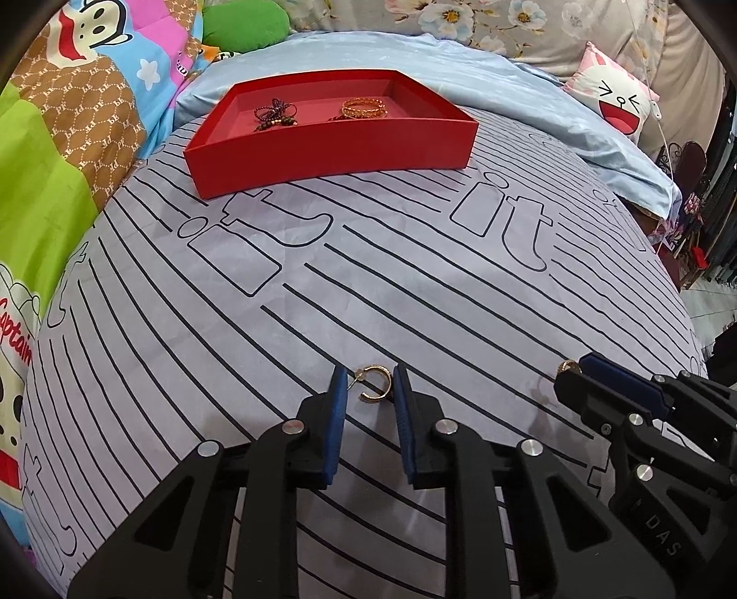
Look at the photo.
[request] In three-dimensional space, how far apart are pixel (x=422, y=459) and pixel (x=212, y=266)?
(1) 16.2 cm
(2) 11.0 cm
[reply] (1)
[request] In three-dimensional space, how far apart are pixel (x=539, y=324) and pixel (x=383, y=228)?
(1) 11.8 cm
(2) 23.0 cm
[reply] (1)
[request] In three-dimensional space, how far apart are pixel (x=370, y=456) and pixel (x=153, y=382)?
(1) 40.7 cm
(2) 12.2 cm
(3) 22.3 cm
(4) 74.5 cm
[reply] (2)
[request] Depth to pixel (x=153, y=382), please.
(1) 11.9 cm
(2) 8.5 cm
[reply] (1)
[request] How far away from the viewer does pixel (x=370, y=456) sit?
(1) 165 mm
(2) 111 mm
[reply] (2)
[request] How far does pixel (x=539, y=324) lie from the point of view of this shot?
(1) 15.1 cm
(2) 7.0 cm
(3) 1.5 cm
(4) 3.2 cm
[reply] (1)
